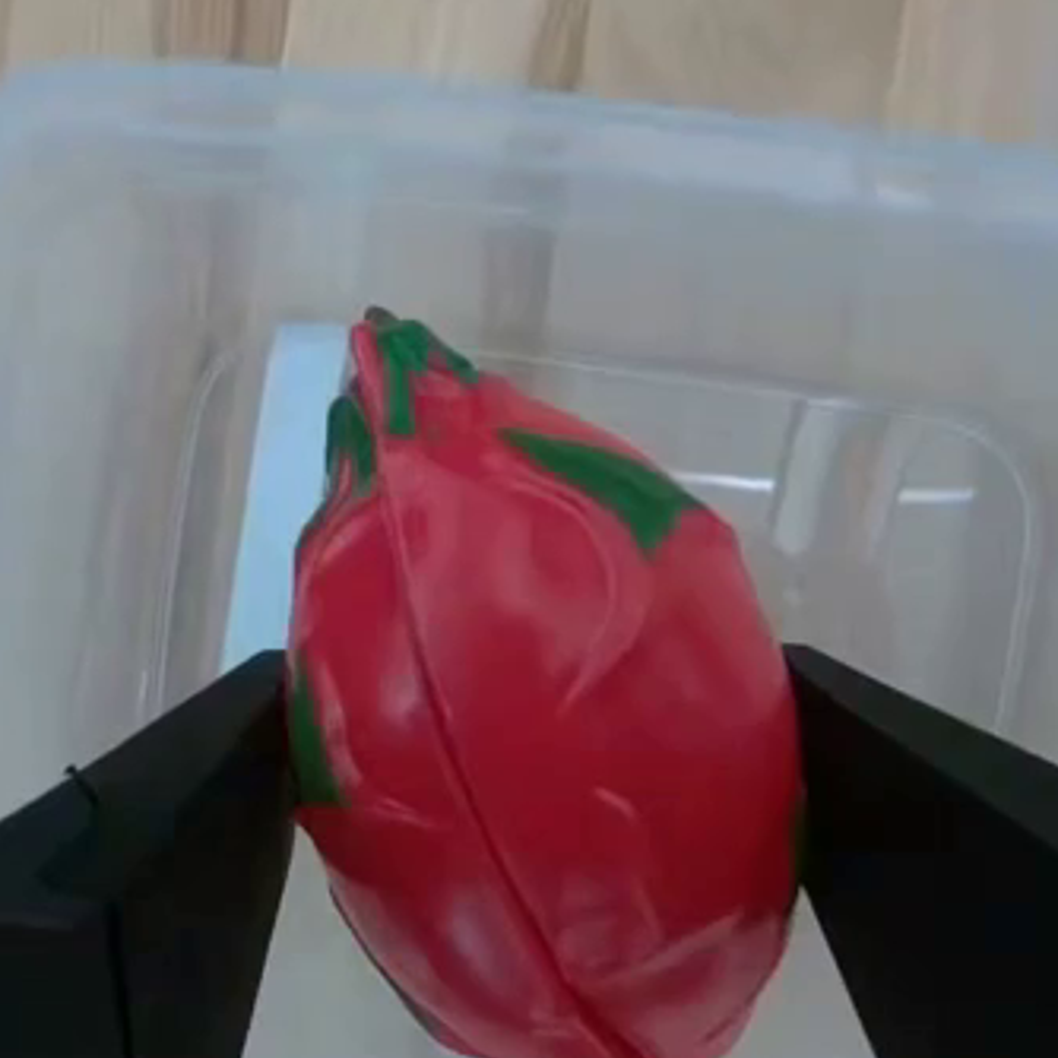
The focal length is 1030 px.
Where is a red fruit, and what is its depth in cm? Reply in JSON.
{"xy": [543, 701], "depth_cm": 7.7}
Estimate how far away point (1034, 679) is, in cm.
15.3
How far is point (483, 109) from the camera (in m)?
0.160
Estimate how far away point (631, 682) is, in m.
0.078
